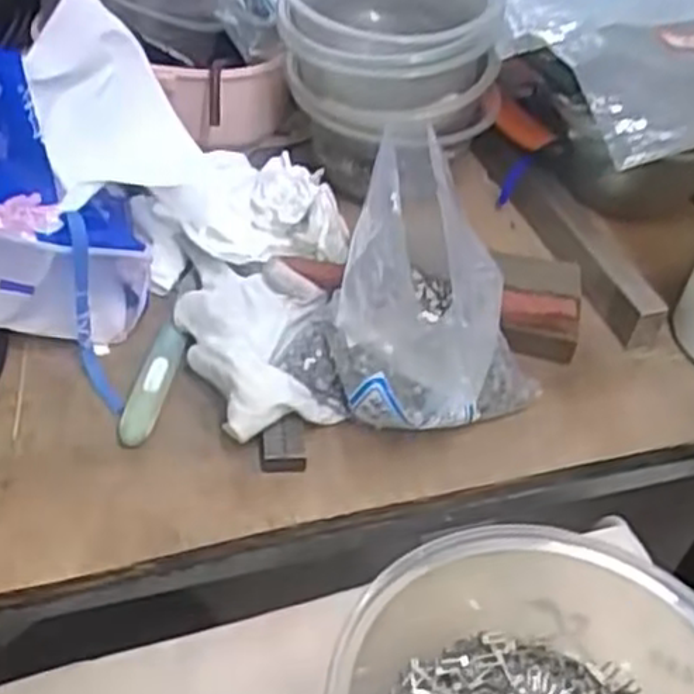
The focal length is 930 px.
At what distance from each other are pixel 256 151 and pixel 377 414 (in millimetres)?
232

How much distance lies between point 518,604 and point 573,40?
0.27 metres

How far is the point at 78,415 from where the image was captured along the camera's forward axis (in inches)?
16.20

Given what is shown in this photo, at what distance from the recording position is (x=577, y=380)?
45.9 centimetres

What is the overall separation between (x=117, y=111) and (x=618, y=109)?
24.2 cm

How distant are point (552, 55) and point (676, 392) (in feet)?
0.60

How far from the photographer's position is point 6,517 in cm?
37.3

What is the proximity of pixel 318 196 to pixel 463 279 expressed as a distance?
0.11 m

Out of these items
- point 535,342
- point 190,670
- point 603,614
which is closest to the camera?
point 190,670

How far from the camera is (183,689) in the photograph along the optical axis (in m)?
0.36

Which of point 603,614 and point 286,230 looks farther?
point 286,230

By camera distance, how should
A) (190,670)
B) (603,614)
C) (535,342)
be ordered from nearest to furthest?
(190,670) < (603,614) < (535,342)

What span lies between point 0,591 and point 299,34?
299 millimetres

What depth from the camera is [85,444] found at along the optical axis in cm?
40.0

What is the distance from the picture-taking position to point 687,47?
1.533 ft

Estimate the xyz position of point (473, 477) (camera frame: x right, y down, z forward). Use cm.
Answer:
(5.4, 5.6, 40.3)

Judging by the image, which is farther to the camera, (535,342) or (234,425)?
(535,342)

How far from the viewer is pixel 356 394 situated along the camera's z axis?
40.3 centimetres

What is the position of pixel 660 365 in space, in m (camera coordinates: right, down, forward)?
(0.155, 0.009, 0.466)

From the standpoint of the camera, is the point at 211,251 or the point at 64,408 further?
the point at 211,251

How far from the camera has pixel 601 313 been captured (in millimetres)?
496

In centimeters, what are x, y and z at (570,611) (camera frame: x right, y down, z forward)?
(9.8, 11.6, 41.0)

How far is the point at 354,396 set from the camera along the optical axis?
40.4 centimetres
